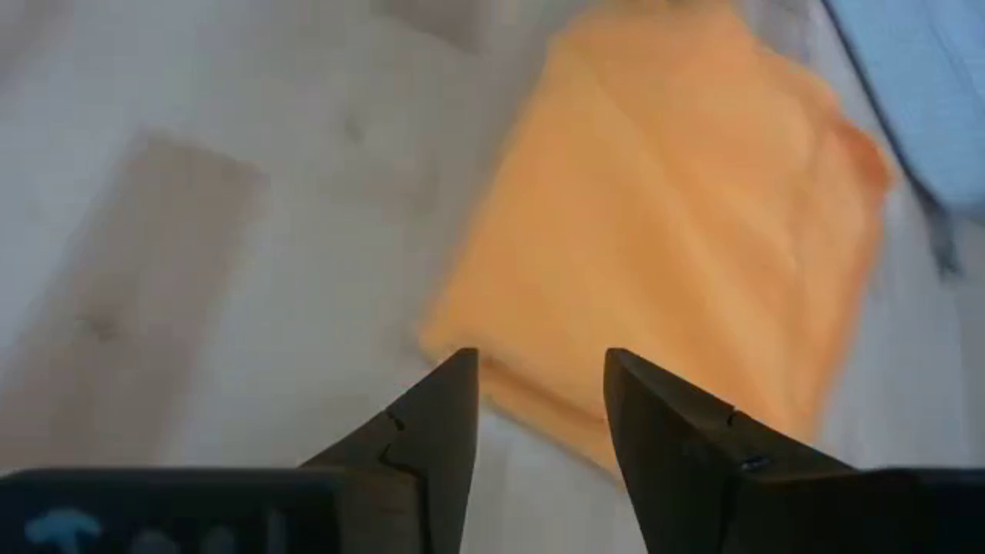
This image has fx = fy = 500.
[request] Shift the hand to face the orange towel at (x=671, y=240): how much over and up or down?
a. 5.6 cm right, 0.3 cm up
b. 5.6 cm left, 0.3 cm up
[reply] a
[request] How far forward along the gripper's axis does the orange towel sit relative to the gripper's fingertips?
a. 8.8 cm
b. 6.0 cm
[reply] a
